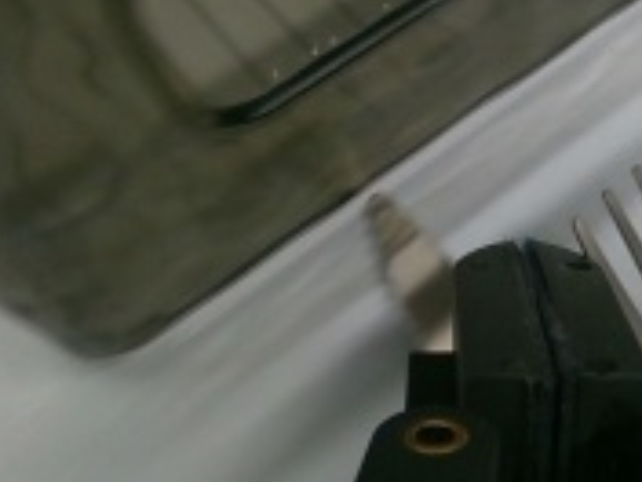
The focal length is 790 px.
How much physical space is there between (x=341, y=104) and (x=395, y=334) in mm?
37

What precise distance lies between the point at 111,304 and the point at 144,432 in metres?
0.024

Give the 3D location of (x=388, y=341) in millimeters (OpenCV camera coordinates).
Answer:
(11, 16, 123)

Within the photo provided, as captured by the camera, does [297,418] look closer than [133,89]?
No

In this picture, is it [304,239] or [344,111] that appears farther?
[304,239]

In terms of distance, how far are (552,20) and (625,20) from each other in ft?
0.068

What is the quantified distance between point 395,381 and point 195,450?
0.032 m

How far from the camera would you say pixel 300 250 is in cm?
13.2

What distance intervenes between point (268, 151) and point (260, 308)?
32mm

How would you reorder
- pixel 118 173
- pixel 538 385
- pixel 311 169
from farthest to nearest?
pixel 311 169
pixel 118 173
pixel 538 385

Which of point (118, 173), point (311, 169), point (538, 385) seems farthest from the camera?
point (311, 169)

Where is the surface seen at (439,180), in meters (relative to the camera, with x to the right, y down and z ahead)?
(0.020, -0.010, 0.132)

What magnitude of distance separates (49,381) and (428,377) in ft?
0.244

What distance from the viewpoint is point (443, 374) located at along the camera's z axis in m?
0.086

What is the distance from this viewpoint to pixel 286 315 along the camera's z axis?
0.424 ft

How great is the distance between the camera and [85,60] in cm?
8.2

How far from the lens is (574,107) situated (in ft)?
0.433

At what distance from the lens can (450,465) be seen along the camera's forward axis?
66 millimetres

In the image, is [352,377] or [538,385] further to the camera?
[352,377]

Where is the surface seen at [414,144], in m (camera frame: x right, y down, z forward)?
(0.015, -0.016, 0.129)

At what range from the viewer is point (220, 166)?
105 millimetres

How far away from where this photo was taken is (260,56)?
0.152 m

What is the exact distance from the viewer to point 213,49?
156 millimetres
